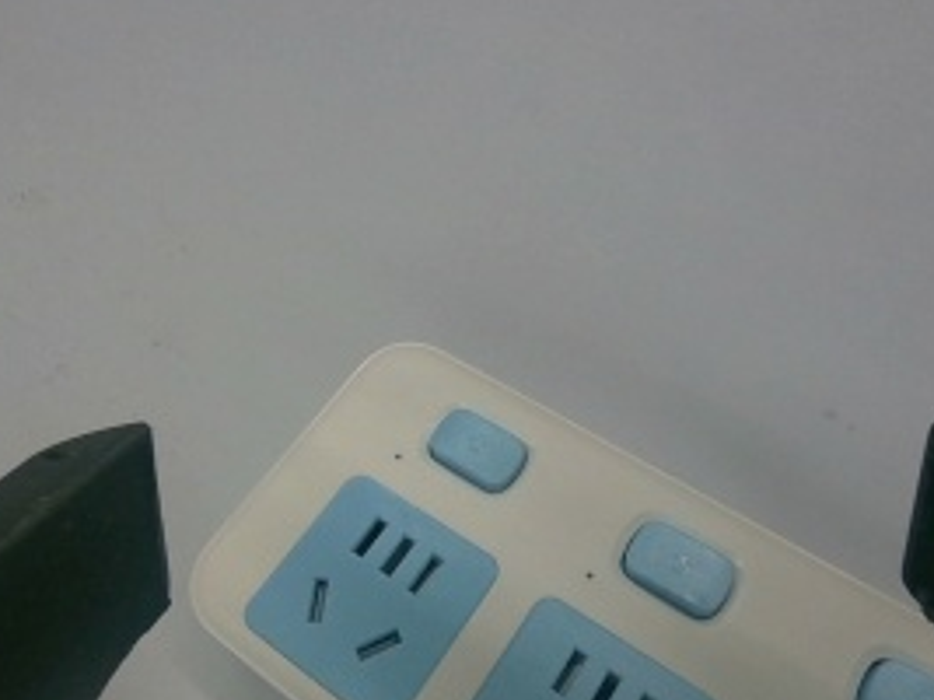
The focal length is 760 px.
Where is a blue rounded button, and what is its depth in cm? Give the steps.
Location: (477, 449)
Endpoints: (437, 424), (518, 474)
Size in the image = √((518 - 437)² + (474 - 424)²) = 95 px
Physical size ≈ 1.8 cm
Distance from the camera = focal length · physical size / size in the image = 760 · 1.8 / 95 = 14.4 cm
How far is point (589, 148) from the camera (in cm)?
22.3
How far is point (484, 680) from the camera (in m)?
0.12
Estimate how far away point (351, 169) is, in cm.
22.7
